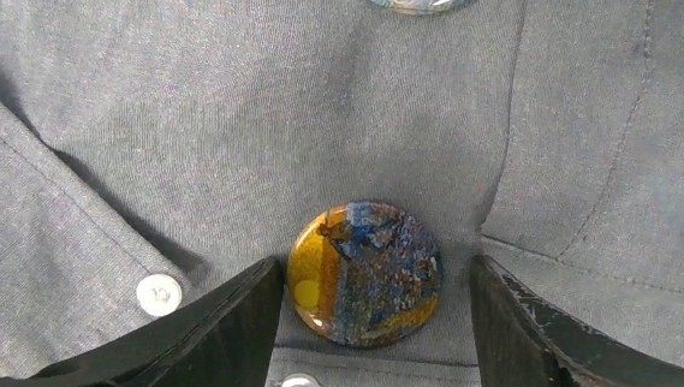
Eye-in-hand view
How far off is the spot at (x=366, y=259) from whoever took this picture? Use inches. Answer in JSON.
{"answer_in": 6}
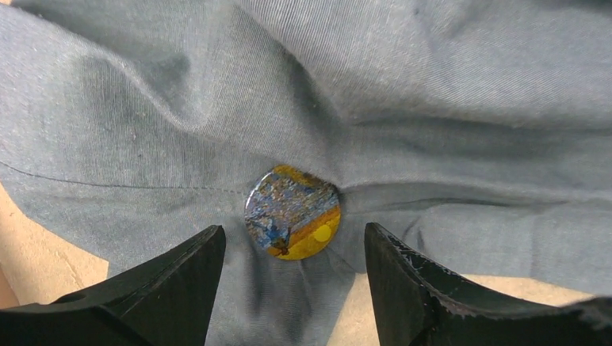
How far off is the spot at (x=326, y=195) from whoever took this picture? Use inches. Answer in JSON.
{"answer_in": 6}
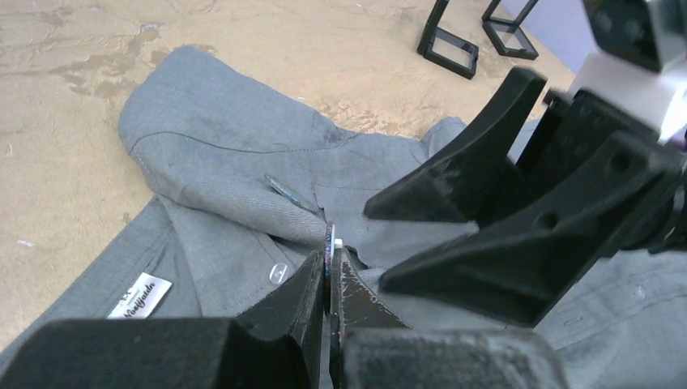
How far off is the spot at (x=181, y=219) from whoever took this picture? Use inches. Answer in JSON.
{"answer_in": 9}
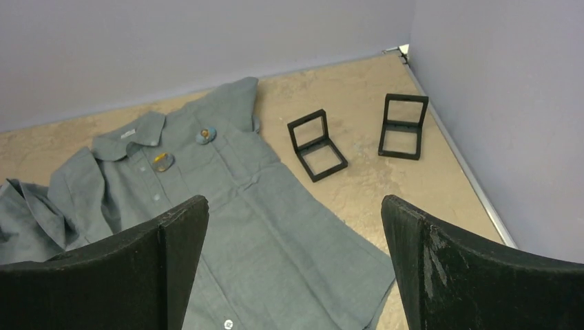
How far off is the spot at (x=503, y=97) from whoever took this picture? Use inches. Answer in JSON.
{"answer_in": 15}
